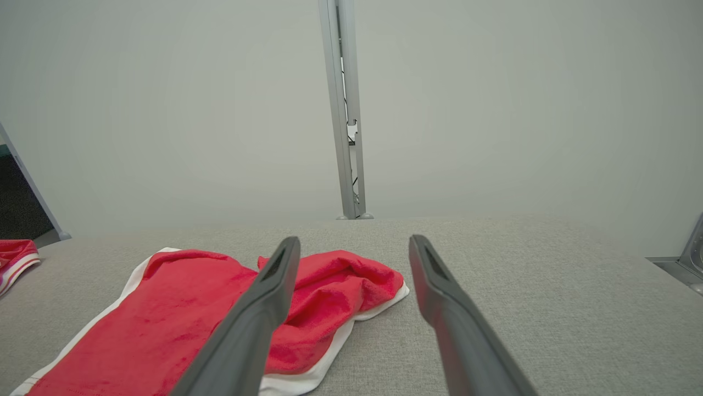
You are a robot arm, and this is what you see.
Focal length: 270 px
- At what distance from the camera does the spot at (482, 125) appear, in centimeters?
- Depth: 65.8 cm.
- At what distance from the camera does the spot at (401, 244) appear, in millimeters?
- Its depth is about 382 mm.
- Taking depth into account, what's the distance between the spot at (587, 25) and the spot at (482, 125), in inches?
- Roughly 11.1 in in a straight line.
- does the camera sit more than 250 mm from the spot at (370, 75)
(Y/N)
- Y
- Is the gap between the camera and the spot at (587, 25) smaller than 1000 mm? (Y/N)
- Y
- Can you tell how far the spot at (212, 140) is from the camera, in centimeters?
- Around 72.1 cm.
